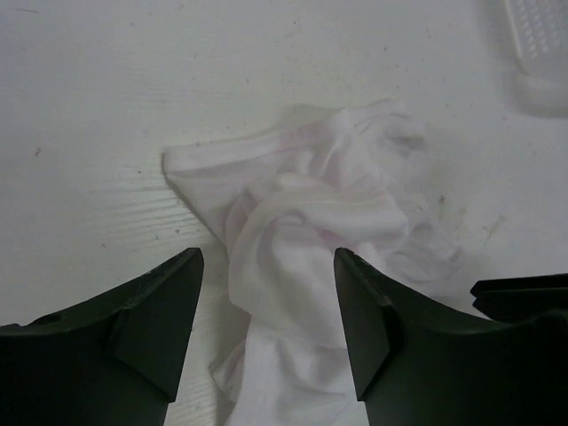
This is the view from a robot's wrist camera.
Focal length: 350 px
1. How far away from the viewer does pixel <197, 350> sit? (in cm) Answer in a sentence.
It's about 21.8 cm away.
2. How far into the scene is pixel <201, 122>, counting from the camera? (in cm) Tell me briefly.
Around 24.2 cm.
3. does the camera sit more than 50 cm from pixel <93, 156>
No.
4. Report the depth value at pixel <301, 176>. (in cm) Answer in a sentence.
Its depth is about 25.5 cm.
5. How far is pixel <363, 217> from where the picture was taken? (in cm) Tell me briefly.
Somewhere near 19.9 cm.
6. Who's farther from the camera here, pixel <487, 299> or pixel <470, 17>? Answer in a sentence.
My answer is pixel <470, 17>.
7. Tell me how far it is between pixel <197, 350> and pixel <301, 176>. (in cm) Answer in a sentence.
They're about 13.8 cm apart.
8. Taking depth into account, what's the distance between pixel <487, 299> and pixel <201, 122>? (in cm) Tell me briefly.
About 24.3 cm apart.
